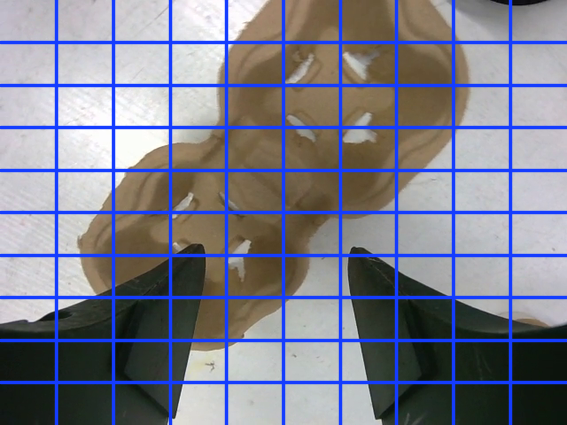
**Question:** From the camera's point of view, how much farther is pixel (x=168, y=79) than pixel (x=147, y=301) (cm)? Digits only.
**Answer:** 10.5

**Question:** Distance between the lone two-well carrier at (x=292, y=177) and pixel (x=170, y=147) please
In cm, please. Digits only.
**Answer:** 5.8

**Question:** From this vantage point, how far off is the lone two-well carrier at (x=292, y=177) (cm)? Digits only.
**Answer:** 16.8

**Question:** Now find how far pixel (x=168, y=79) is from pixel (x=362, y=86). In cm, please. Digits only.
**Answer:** 10.8

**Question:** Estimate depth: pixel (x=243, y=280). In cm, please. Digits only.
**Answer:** 20.3

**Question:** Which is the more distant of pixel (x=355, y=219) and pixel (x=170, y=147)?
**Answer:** pixel (x=355, y=219)

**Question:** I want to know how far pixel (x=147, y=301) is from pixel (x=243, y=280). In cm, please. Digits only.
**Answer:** 11.7

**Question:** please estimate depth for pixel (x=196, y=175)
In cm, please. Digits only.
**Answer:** 19.0

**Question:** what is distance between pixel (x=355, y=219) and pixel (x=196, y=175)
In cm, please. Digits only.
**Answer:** 10.3

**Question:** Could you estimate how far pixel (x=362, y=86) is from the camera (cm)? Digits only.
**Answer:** 19.7

